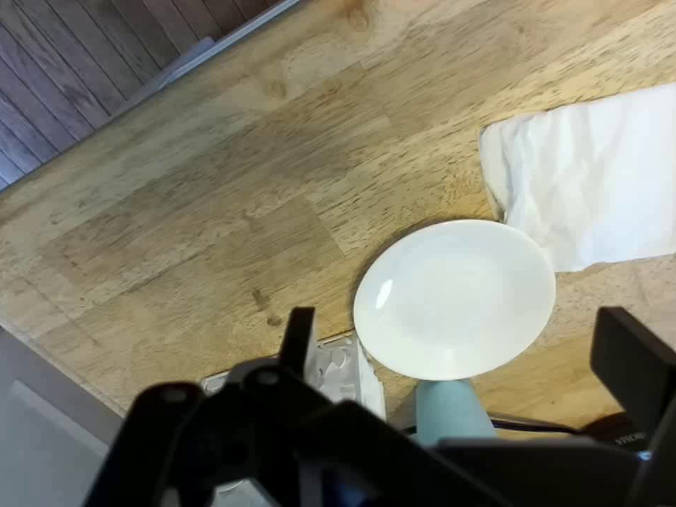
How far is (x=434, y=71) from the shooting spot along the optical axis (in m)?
0.34

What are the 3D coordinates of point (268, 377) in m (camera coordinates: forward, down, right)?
(0.114, 0.027, -0.015)

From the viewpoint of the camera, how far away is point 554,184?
0.38m

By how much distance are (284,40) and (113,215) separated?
0.602 ft

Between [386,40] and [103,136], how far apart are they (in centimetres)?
20.2

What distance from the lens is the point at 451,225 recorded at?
0.40 meters

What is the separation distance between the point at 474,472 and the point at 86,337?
44.7cm

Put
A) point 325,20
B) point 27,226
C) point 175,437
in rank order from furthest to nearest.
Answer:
point 27,226 > point 325,20 > point 175,437

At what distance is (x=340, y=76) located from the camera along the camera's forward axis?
341mm

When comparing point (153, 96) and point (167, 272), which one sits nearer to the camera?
point (153, 96)

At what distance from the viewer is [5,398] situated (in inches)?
46.12

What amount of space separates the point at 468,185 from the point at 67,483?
3.995 ft

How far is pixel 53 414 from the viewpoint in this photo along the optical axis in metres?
1.25

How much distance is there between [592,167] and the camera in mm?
371

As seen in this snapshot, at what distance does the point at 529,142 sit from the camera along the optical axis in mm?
362

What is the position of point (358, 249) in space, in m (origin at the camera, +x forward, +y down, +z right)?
(0.417, -0.003, 0.016)

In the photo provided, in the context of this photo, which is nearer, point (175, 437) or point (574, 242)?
point (175, 437)

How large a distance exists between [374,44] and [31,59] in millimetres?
1118

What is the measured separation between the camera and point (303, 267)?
0.42 metres

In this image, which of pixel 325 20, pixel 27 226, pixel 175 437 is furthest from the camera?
pixel 27 226

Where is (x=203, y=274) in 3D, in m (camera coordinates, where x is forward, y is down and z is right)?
(0.426, 0.017, -0.109)

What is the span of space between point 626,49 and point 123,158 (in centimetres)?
35.0

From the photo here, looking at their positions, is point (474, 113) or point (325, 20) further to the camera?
point (474, 113)
